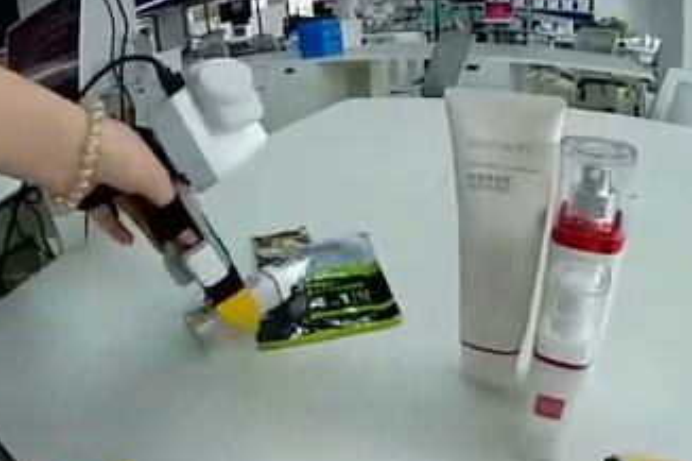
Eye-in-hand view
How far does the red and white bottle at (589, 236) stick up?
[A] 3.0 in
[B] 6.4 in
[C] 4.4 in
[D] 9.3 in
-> B
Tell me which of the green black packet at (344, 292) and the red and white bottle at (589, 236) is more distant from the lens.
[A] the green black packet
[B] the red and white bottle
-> A
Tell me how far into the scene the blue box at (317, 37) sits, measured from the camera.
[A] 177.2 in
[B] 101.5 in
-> B
